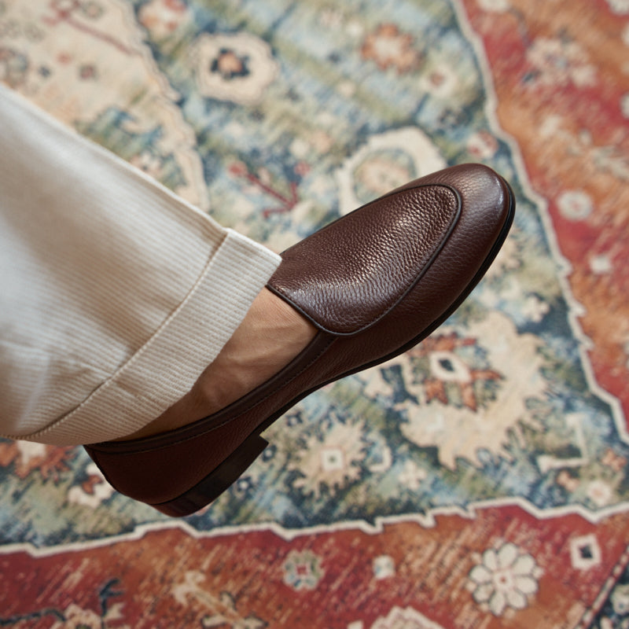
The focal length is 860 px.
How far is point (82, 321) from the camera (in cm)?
37.1
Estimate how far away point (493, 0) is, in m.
0.67
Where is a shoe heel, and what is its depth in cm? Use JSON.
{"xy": [215, 480], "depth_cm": 48.5}
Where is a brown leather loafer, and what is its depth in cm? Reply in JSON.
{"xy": [350, 315], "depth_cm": 47.5}
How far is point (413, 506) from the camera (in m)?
0.57
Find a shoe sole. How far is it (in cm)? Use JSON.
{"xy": [258, 442], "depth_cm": 49.5}
